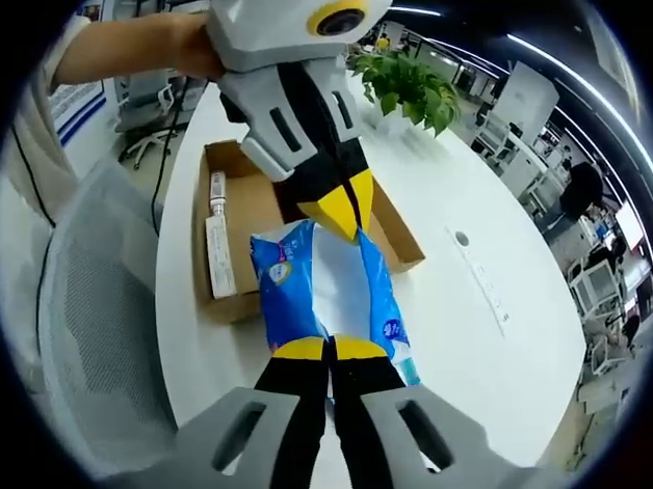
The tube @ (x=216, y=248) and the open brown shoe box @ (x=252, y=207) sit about 0.14 metres from each other.
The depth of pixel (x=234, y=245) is 0.32 metres.
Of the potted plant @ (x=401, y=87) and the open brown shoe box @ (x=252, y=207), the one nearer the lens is the open brown shoe box.
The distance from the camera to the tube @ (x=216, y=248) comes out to 0.24 metres.
